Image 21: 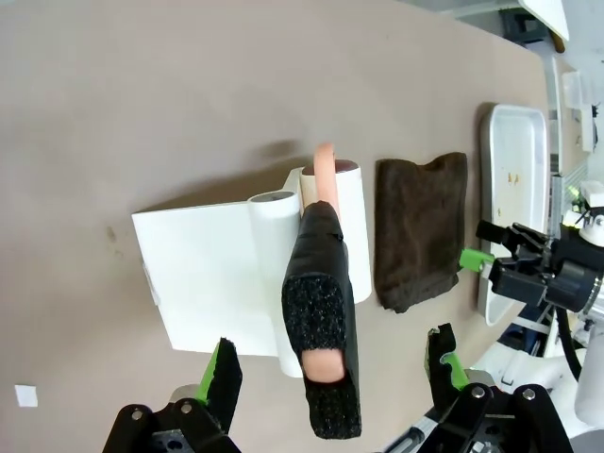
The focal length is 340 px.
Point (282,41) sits 23.9cm from the camera.
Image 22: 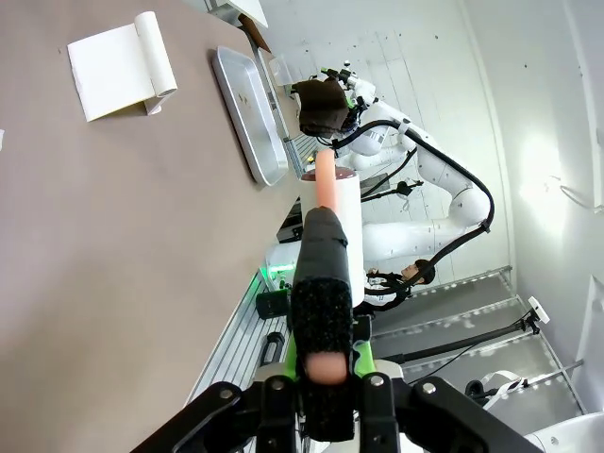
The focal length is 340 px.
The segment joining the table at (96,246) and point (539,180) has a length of 344.8cm.
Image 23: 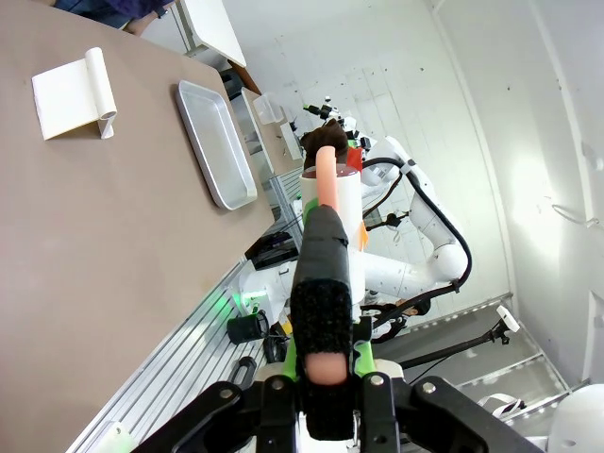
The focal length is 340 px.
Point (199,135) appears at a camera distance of 83.8cm.
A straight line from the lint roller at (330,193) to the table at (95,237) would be 38.7cm long.
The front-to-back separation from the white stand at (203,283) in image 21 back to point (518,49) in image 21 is 30.2cm.
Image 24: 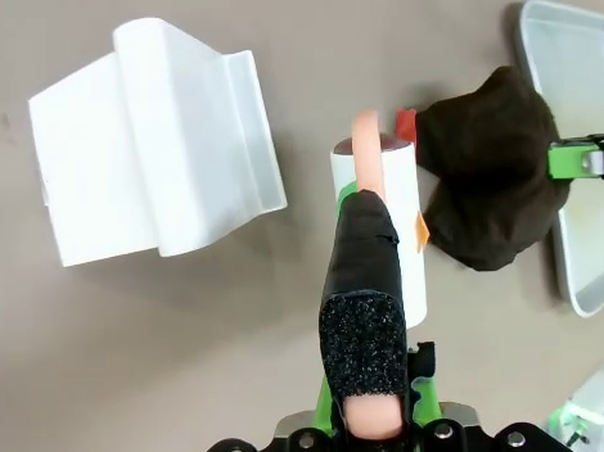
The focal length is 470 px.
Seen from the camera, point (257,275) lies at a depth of 30.9cm.
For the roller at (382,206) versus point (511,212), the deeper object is point (511,212).
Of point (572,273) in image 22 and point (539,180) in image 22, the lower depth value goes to point (572,273) in image 22.
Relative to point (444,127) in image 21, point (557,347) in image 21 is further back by 120.0cm.
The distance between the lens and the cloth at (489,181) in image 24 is 32.5cm.
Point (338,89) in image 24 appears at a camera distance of 33.5cm.
